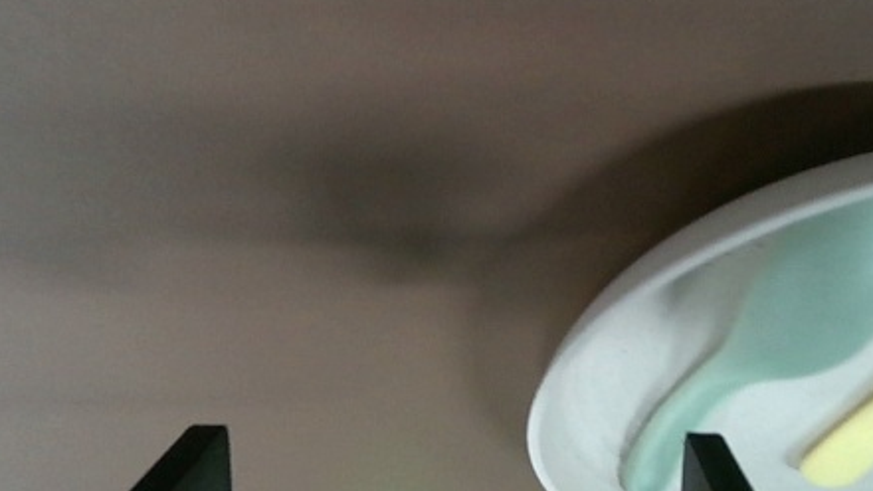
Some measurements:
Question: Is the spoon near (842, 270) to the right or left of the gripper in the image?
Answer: Right.

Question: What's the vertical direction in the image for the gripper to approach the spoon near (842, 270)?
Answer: Up.

